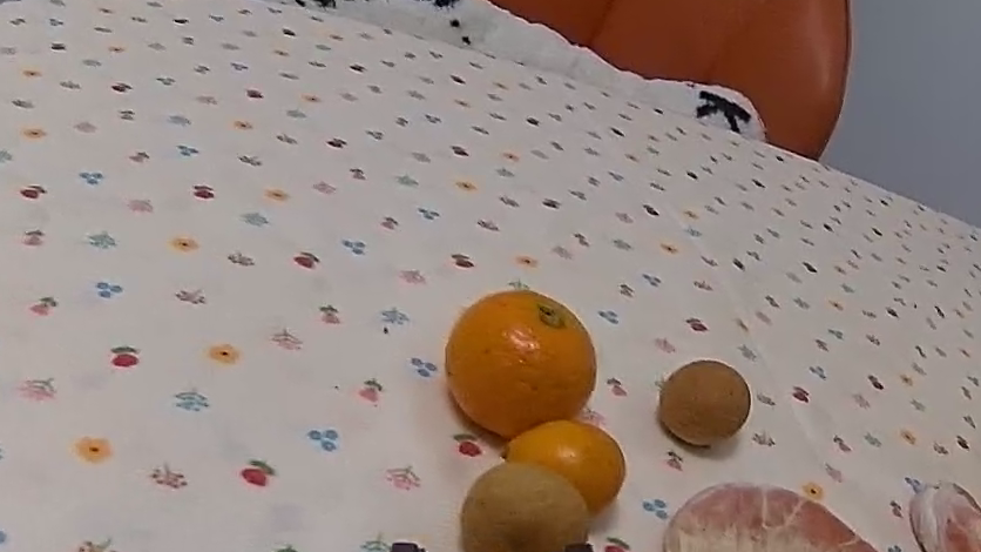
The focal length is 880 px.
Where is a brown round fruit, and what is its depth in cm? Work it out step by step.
Pixel: (703, 408)
Opposite edges: (672, 434), (735, 371)
Span in the image = sqrt((735 - 672)^2 + (434 - 371)^2) = 89 px
Actual span: about 2.6 cm
Distance from the camera = focal length * actual span / span in the image = 880 * 2.6 / 89 = 25.7 cm
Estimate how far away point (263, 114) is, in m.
0.326
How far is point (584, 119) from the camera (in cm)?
44.9
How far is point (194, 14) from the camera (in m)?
0.385
